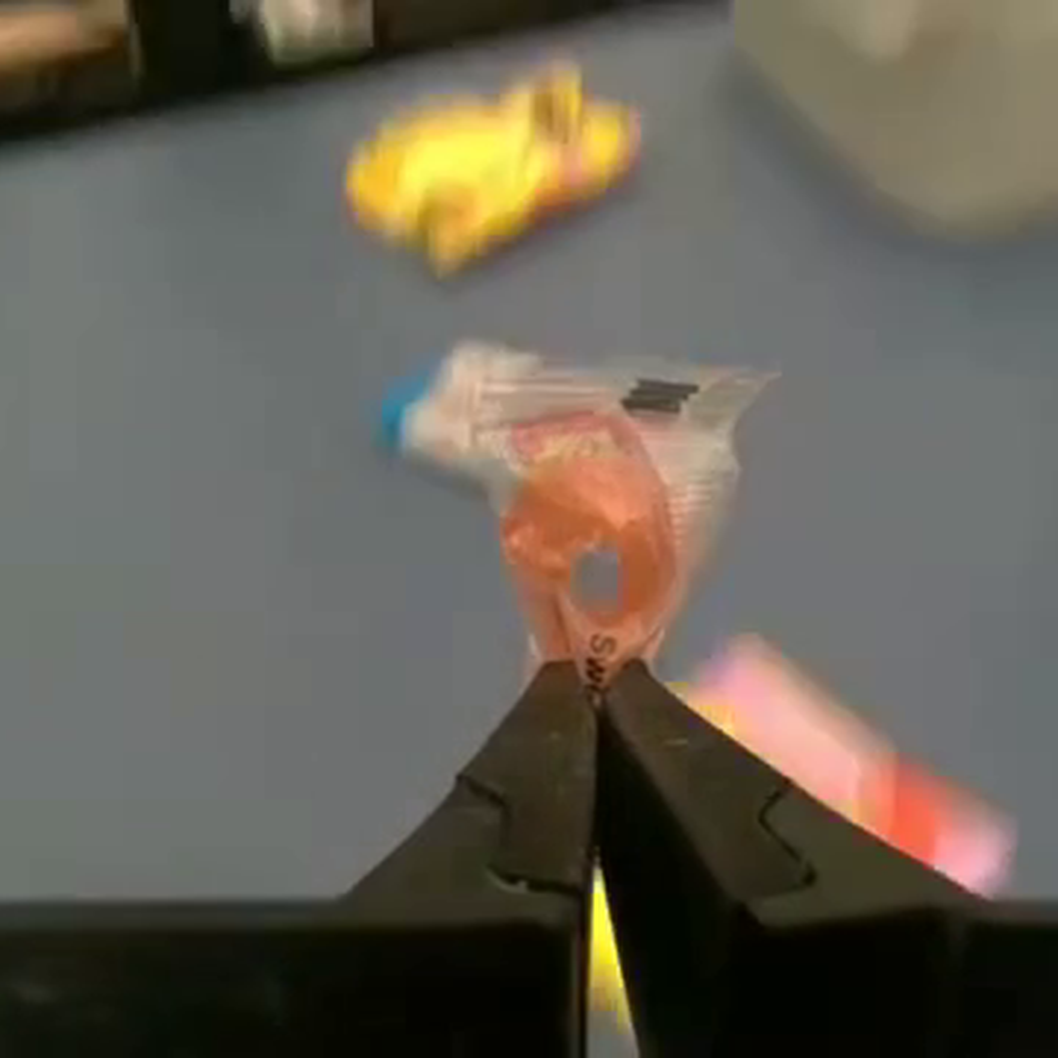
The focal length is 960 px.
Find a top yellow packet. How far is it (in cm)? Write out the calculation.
Position in the image: (471, 166)
Edges: (365, 226), (600, 103)
Apparent size = √((600 − 365)² + (226 − 103)²) = 265 px
Actual size ≈ 10.9 cm
Depth = focal length × actual size / apparent size = 960 × 10.9 / 265 = 39.5 cm
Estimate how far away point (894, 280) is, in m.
0.326
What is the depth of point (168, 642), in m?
0.252
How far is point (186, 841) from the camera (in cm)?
21.6
